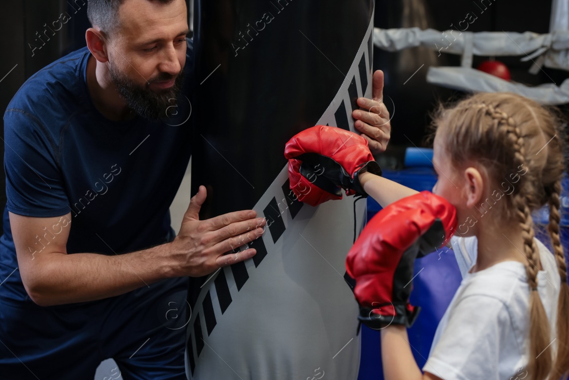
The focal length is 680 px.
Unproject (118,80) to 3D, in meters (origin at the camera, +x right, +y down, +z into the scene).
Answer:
(-0.31, -0.20, 1.27)

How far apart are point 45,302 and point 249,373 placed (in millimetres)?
462

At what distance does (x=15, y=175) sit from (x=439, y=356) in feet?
2.81

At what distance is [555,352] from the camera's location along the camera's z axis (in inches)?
35.5

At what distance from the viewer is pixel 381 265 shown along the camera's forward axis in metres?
0.87

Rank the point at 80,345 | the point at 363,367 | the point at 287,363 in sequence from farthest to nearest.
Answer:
the point at 363,367
the point at 80,345
the point at 287,363

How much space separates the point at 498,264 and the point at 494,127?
0.18 metres

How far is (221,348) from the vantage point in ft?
3.64

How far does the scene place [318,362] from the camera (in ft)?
3.56

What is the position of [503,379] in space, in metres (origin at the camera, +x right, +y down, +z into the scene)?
(0.28, 0.24, 0.87)

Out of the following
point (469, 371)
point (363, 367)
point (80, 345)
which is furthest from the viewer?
point (363, 367)

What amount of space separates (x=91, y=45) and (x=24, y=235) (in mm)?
381

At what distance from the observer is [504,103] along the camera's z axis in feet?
3.07

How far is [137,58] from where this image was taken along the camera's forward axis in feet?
4.05

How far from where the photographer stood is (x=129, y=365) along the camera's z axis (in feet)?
4.81

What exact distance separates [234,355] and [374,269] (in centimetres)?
34

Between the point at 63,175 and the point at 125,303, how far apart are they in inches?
12.5

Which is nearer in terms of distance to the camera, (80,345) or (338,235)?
(338,235)

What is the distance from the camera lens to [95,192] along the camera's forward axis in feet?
4.48

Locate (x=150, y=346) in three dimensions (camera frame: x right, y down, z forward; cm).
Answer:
(-29, 34, 147)

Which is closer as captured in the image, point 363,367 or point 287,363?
point 287,363

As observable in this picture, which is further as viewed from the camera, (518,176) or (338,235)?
(338,235)

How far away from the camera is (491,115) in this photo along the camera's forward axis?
0.91 meters
